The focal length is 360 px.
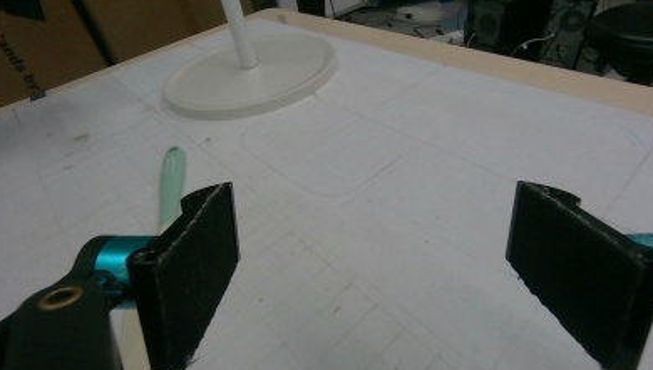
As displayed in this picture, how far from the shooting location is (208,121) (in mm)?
371

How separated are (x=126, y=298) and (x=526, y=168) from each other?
10.33 inches

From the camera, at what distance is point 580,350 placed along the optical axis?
0.160 metres

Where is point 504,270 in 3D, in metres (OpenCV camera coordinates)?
(0.098, 0.047, 0.197)

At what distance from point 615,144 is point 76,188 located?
434mm

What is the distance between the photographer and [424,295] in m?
0.193

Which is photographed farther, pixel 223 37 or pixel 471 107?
pixel 223 37

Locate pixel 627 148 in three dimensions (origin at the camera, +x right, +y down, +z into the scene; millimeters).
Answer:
(217, -27, 257)

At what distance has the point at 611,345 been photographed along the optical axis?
0.214ft

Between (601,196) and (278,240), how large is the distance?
209 mm

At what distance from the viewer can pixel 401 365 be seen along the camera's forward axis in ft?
0.548

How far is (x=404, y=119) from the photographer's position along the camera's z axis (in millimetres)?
326

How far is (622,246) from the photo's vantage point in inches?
2.48

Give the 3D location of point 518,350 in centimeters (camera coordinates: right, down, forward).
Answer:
(8.9, 7.7, 16.5)

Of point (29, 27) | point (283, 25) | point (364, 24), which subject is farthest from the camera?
point (364, 24)

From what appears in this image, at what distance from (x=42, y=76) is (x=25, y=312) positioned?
2020mm

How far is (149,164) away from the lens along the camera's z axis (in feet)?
1.072

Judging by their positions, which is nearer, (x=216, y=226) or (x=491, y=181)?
(x=216, y=226)

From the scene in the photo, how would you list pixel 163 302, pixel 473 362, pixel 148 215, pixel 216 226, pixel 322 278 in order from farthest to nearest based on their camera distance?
pixel 148 215 → pixel 322 278 → pixel 473 362 → pixel 216 226 → pixel 163 302

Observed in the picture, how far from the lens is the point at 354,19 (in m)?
2.525

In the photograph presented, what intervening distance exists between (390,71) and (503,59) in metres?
0.120

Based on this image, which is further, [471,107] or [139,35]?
[139,35]

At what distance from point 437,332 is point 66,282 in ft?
0.529
